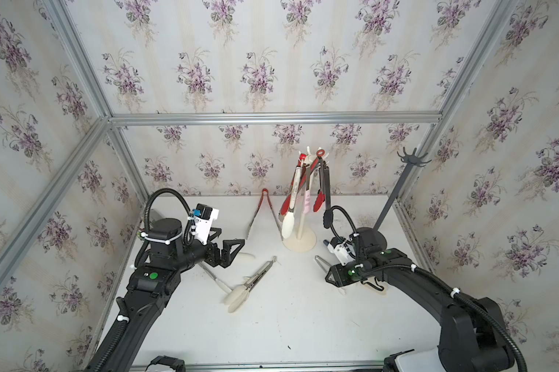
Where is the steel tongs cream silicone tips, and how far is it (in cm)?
(236, 297), 88.1 cm
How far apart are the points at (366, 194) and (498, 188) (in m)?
0.534
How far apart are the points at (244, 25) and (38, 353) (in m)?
1.052
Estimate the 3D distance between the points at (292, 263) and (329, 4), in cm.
82.1
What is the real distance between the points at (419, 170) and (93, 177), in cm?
126.5
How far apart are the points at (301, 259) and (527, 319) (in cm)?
64.7
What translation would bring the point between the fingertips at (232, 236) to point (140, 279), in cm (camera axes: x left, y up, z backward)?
15.1, -7.3, 21.1
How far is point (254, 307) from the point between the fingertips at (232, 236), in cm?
31.0
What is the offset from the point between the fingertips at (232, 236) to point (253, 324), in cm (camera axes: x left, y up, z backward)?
-5.1, -29.2, -13.2
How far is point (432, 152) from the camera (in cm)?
106.5
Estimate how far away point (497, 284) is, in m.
0.782
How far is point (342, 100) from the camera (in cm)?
96.1
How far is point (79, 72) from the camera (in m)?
0.817
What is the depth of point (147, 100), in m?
0.939
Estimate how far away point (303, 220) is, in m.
0.979
